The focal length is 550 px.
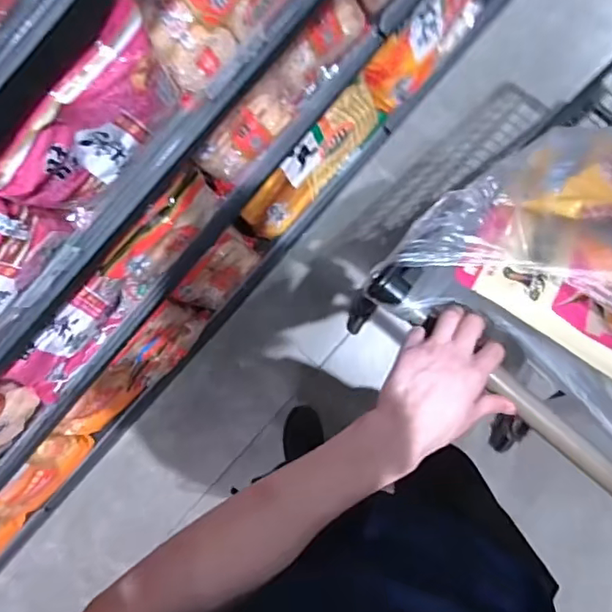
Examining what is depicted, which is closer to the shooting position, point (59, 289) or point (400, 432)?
point (400, 432)

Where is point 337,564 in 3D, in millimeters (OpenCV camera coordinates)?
(22, 180, 378)

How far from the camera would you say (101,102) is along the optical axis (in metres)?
0.43

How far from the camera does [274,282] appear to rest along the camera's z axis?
143.4 centimetres

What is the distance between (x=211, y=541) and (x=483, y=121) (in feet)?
4.46

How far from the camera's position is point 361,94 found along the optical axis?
3.788 feet

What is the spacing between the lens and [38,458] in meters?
1.20

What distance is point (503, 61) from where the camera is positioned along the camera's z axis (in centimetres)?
140.6

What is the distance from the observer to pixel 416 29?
44.41 inches

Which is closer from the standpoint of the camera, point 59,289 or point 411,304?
point 411,304

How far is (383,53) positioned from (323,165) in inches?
10.05

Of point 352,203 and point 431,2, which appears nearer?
point 431,2

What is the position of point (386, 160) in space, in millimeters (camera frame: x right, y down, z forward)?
(207, -375, 1440)

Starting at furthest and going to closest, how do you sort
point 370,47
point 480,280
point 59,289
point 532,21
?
point 532,21
point 370,47
point 59,289
point 480,280

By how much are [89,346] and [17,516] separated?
0.68 m

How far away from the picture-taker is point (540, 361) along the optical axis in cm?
54.2

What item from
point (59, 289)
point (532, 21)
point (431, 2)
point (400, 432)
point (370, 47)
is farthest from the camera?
point (532, 21)

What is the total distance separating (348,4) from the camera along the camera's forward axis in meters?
0.81

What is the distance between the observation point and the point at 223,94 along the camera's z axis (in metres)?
0.63

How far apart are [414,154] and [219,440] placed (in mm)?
923

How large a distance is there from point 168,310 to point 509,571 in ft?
2.80

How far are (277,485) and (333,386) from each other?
3.578ft

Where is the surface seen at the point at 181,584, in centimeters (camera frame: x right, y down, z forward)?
(-7.4, 16.5, 32.0)
